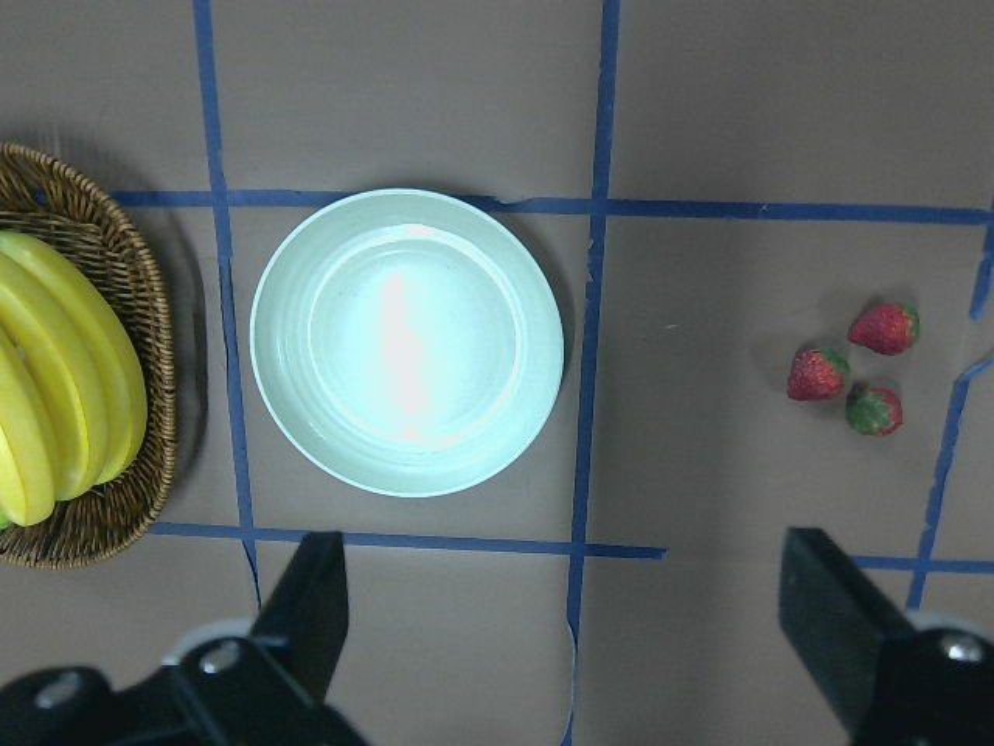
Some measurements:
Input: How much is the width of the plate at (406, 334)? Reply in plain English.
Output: I'd say 197 millimetres.
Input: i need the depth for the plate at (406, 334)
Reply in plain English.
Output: 469 millimetres or so.
